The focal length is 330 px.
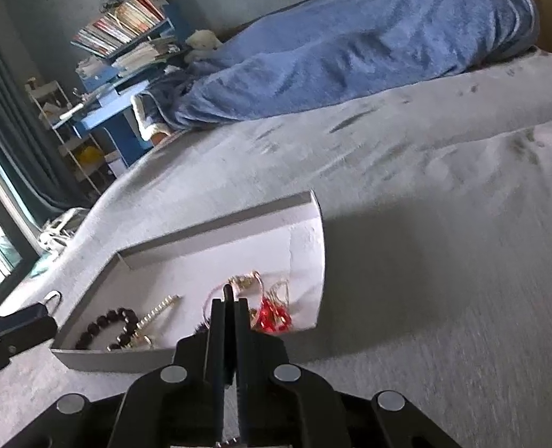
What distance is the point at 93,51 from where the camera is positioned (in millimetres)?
1527

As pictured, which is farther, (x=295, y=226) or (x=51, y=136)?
(x=51, y=136)

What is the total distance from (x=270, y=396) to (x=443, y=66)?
90.5cm

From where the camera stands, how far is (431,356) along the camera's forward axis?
185mm

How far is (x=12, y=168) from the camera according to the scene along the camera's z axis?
1.52m

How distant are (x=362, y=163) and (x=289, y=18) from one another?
87.4 centimetres

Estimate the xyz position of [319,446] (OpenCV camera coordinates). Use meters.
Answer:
(0.010, 0.043, 0.054)

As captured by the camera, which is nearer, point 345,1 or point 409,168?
point 409,168

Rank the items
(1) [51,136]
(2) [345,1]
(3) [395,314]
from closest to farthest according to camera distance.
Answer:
(3) [395,314]
(2) [345,1]
(1) [51,136]

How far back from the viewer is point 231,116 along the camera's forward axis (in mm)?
1015

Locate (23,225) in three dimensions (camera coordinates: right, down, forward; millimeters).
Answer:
(-1649, 3, 1700)

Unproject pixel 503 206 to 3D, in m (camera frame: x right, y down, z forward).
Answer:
(0.225, -0.018, 0.266)

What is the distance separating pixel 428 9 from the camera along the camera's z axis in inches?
27.42

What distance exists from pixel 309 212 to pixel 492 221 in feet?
0.65

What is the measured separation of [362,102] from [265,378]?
774 mm

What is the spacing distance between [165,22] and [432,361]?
183.9cm

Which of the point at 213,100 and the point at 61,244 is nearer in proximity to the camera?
the point at 213,100

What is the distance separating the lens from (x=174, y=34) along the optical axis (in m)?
1.46

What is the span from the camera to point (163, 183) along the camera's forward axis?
2.452 ft

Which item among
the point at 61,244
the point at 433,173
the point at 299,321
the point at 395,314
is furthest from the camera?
the point at 61,244

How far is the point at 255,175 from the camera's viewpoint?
1.866ft

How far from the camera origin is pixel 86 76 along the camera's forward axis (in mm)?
1651

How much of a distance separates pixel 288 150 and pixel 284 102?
405mm
